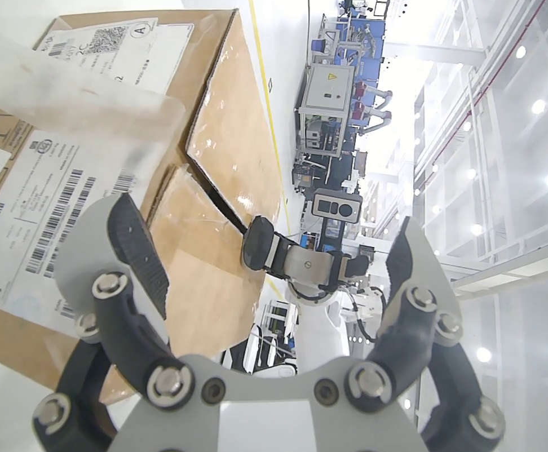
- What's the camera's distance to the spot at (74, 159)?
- 147 mm
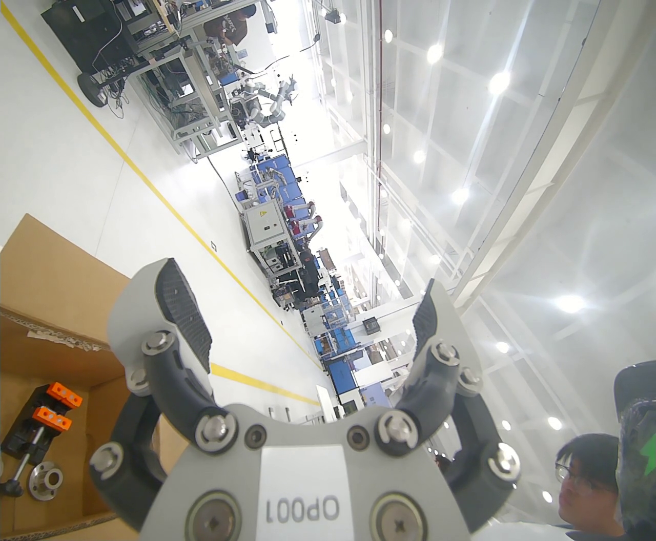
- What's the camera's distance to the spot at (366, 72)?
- 5759 mm
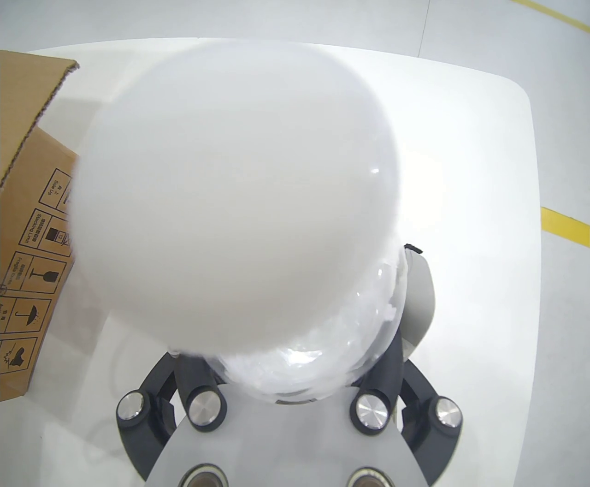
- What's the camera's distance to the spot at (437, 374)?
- 173 mm
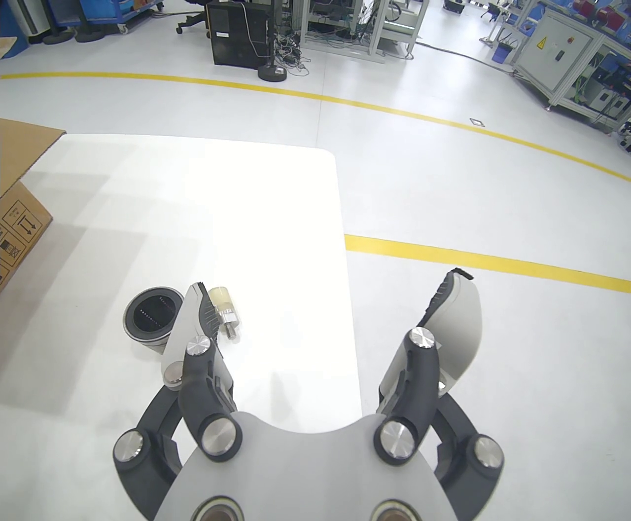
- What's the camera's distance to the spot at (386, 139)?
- 1711 mm
